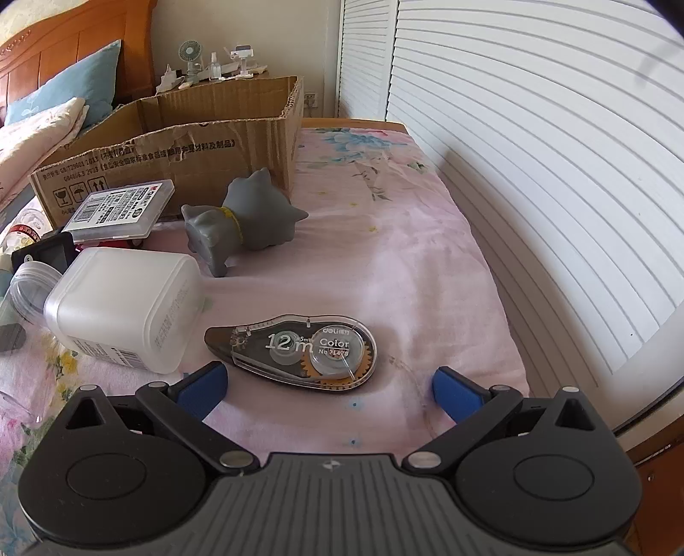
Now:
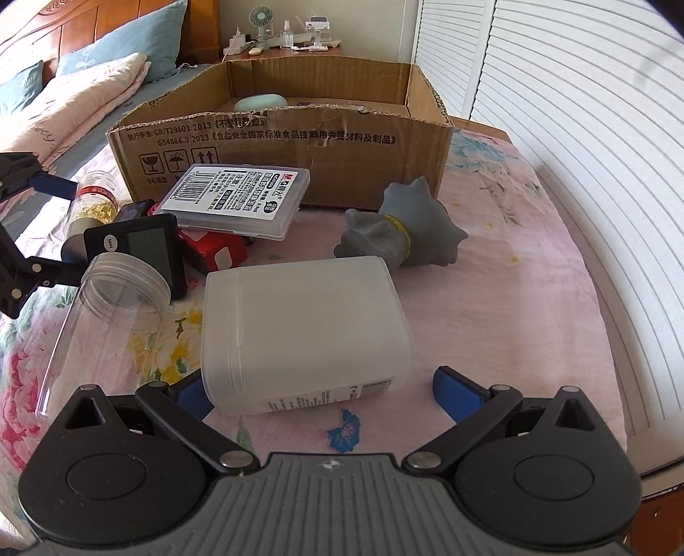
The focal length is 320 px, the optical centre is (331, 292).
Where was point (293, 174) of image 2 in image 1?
[158, 185]
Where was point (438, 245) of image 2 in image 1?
[270, 224]
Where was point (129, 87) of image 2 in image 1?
[70, 131]
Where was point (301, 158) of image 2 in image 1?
[166, 174]
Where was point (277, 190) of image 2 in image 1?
[144, 200]
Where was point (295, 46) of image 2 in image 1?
[223, 76]
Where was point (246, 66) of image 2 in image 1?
[153, 102]
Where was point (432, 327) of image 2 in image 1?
[271, 297]
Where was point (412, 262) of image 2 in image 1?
[252, 244]
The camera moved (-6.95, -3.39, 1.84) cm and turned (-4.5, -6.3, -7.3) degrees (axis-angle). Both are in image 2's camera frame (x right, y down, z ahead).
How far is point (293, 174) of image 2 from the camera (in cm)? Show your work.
In image 1: (158, 185)
Lens distortion: too large to triangulate
Estimated depth ≈ 18.3 cm
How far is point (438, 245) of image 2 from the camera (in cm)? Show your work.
In image 1: (270, 224)
Lens distortion: small
Without the rotation = (270, 224) rotated by (4.5, 6.3, 7.3) degrees = (316, 193)
Shift in x = 316 - 438 = -122 px
Pixels from centre = 316 - 331 = -15 px
Depth = (focal length × move right - pixels from centre × move ahead) / shift = (320 × (-6.95) - (-15) × 1.84) / (-122) = (-2224 - (-27.6)) / (-122) = -2196.4 / (-122) = 18.0 cm
